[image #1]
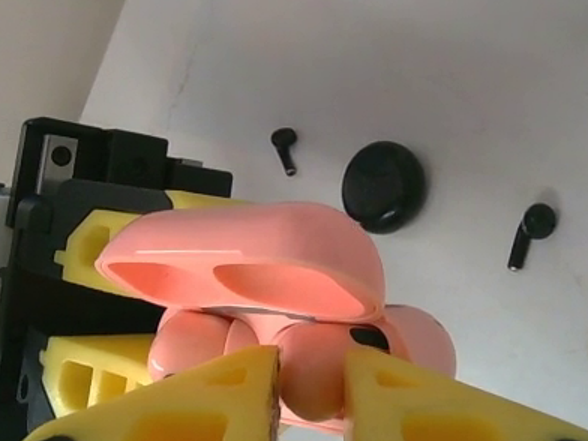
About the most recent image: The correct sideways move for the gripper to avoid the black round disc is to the left.
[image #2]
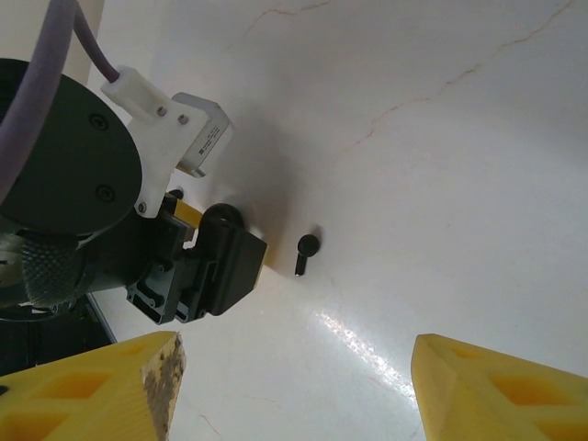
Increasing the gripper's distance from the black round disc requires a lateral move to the right.
